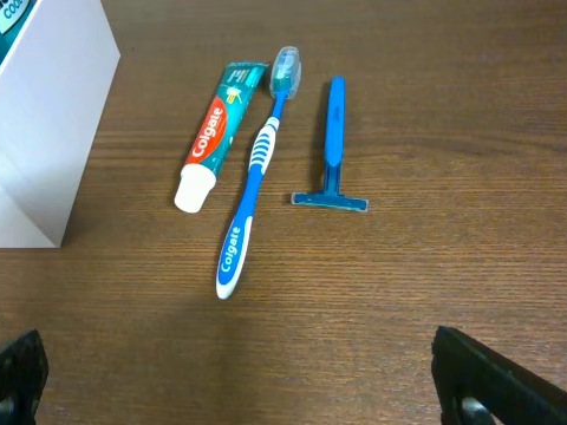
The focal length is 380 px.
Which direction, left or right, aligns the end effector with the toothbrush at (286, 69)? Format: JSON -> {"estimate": "right"}
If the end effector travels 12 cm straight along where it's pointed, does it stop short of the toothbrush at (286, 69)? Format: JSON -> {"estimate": true}
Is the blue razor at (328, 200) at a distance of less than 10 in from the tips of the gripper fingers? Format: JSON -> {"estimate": true}
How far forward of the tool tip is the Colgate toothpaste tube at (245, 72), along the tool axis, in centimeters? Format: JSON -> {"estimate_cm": 23.4}
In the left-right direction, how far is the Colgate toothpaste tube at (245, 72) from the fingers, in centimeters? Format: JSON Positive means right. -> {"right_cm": 1.0}
